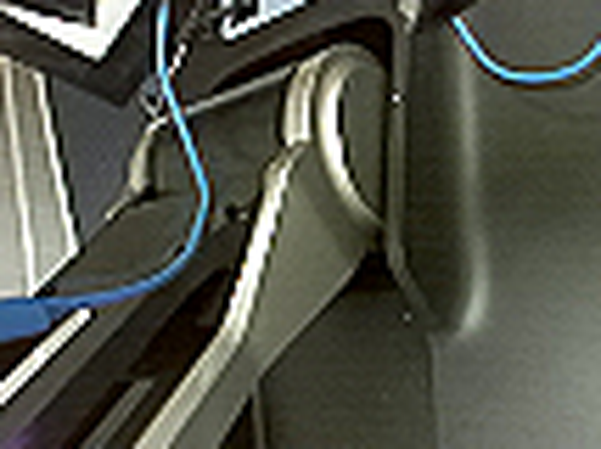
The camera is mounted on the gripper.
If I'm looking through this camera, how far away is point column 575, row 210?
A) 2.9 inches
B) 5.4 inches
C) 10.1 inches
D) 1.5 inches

C) 10.1 inches

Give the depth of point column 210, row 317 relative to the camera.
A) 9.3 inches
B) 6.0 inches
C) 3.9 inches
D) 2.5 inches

A) 9.3 inches

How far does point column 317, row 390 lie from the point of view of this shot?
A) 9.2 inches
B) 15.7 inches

B) 15.7 inches

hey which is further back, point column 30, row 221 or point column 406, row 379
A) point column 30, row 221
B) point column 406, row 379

A) point column 30, row 221

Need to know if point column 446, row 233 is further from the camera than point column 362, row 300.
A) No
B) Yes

A) No

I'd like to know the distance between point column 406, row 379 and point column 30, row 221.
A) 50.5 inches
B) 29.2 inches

A) 50.5 inches

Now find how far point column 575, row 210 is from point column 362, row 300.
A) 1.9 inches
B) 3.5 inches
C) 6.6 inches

C) 6.6 inches

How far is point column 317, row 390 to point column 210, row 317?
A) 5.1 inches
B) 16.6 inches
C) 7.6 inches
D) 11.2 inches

C) 7.6 inches

